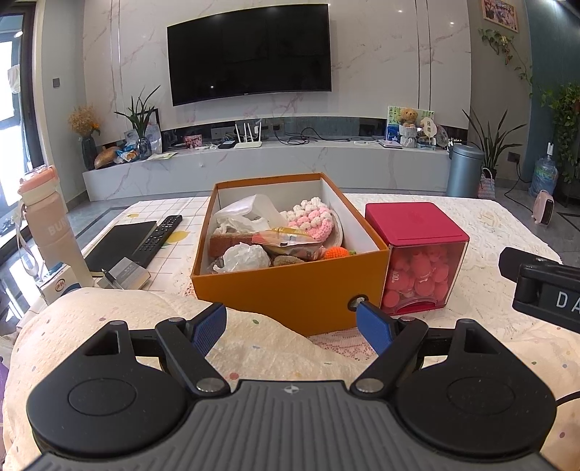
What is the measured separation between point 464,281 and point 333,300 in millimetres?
263

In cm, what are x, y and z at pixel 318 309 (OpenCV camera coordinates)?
(3.2, 8.2, 29.2)

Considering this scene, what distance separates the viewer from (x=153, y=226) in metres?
0.581

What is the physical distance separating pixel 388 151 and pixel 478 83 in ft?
3.562

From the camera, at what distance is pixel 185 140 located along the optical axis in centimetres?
200.6

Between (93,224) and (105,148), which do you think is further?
(105,148)

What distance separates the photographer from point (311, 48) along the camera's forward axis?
1.502 meters

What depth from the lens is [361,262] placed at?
0.271 meters

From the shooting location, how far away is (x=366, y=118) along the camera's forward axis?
1.838 metres

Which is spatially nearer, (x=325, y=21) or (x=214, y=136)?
(x=325, y=21)

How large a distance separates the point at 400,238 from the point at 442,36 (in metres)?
2.123

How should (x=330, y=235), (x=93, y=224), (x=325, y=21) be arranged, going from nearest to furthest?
(x=330, y=235)
(x=325, y=21)
(x=93, y=224)

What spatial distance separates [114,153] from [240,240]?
88.10 inches

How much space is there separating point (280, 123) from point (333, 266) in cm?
185.7

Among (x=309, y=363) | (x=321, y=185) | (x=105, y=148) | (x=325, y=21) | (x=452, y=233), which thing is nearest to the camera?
(x=309, y=363)

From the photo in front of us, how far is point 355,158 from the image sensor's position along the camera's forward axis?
174.3 centimetres

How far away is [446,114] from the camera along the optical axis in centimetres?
170.2

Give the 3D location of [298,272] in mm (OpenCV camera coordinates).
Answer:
(9, 36, 263)

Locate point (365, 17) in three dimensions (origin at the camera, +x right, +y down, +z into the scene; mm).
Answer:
(536, -1558, 1405)

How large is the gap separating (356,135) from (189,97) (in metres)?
1.287

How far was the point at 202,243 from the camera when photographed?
0.324 m

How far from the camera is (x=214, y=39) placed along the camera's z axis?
149.0cm

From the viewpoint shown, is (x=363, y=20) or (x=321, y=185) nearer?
(x=321, y=185)
